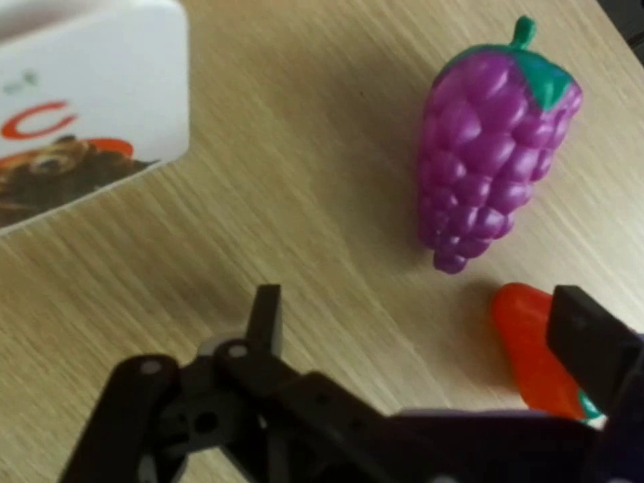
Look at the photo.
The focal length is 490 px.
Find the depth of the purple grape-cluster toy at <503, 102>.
It's 15.0 cm away.
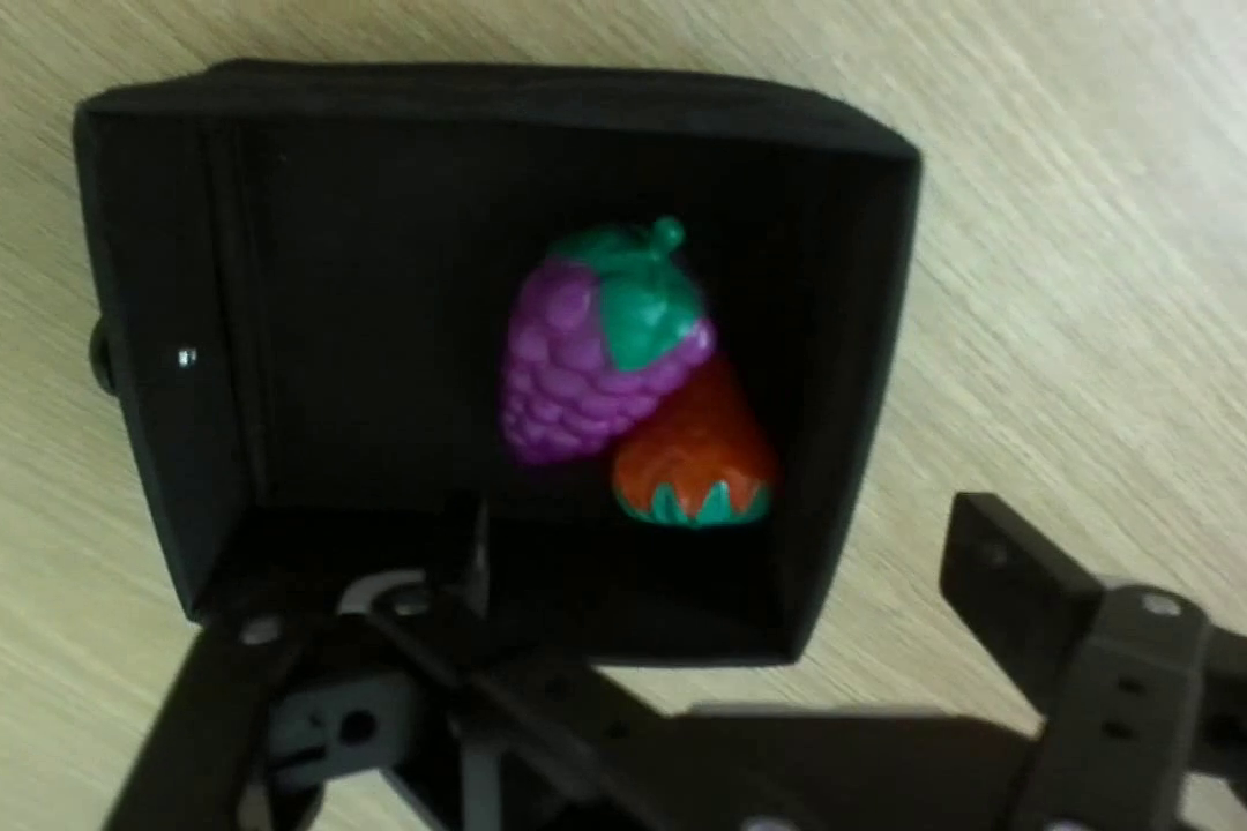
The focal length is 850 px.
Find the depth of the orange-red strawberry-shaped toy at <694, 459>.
It's 22.5 cm away.
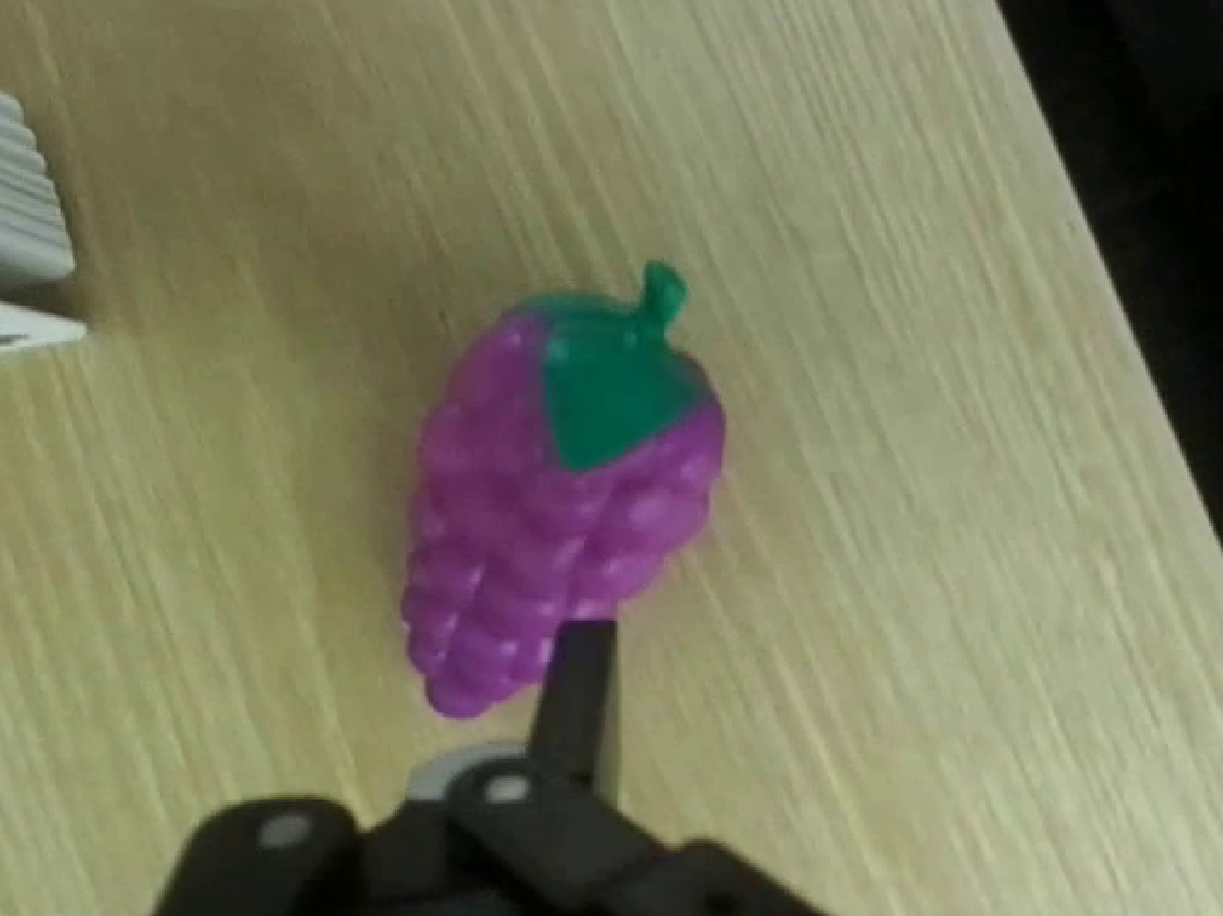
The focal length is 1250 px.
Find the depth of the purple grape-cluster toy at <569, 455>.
It's 18.9 cm away.
